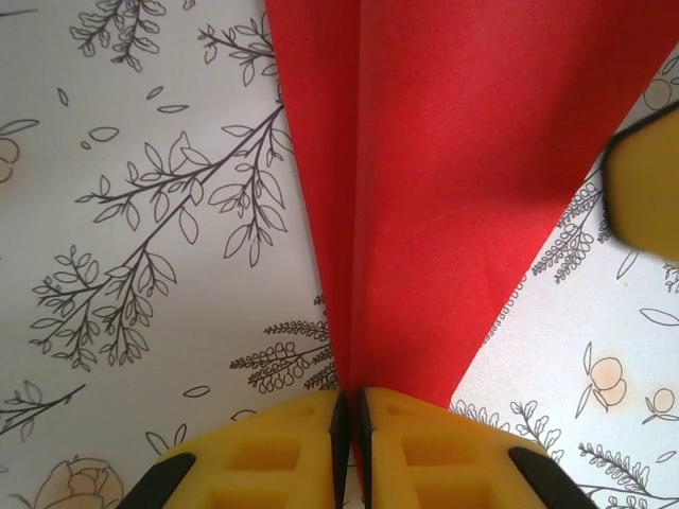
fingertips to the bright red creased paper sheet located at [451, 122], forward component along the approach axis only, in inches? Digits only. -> 1.1
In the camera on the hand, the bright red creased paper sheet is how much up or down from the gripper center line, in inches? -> up 2.3
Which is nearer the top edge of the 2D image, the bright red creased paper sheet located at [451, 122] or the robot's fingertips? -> the bright red creased paper sheet located at [451, 122]
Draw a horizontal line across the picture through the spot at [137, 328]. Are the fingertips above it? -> no
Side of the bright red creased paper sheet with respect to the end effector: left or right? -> right
